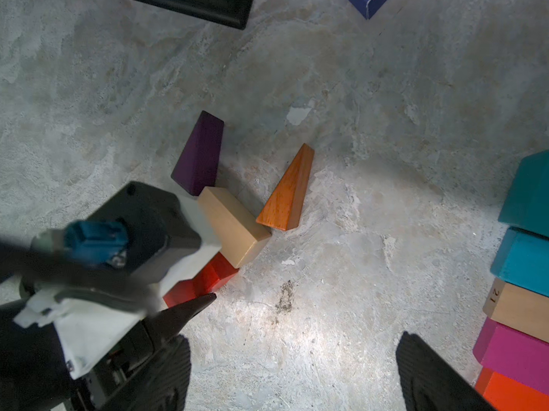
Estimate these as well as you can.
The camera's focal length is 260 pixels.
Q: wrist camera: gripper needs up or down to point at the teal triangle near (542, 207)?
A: Up.
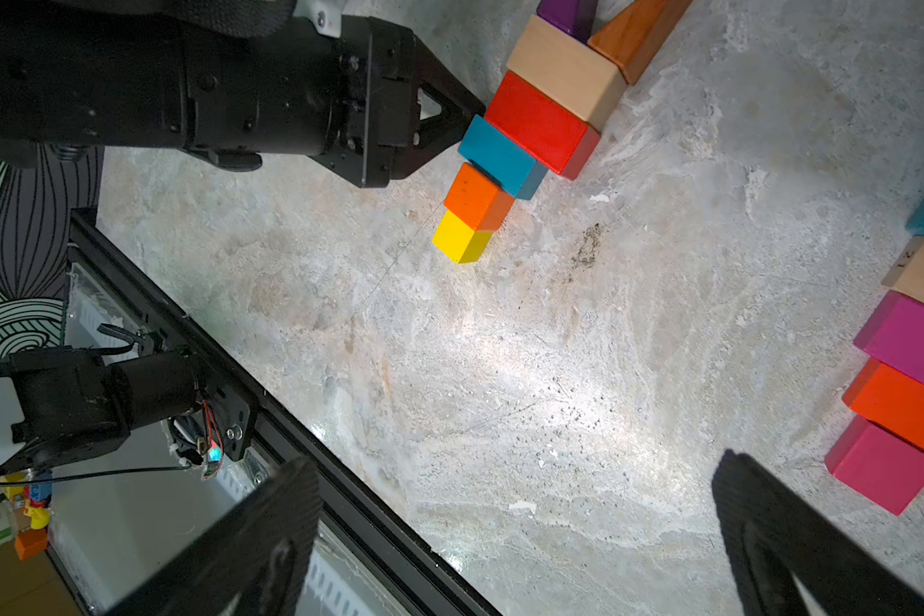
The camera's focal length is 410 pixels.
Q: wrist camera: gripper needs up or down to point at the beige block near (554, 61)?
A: Up.
